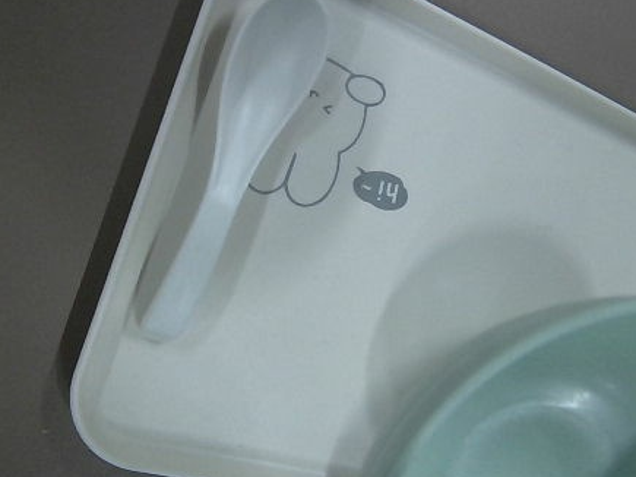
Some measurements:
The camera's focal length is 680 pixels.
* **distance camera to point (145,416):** 0.281 m
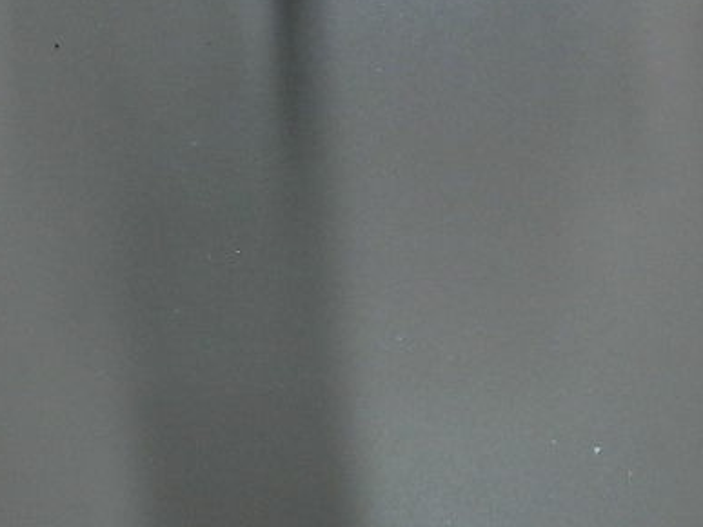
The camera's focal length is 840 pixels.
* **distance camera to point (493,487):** 0.371 m
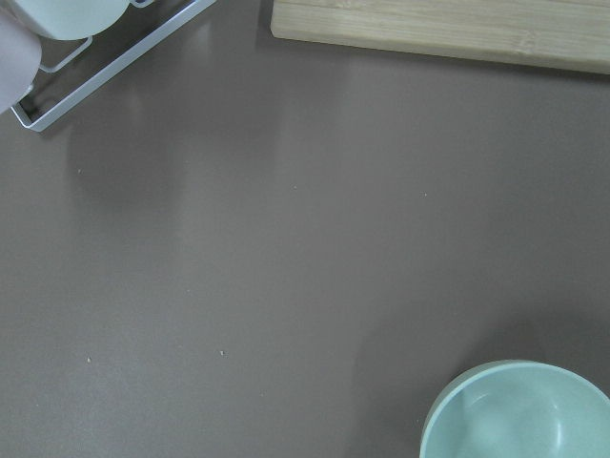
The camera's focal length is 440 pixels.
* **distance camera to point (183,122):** 0.358 m
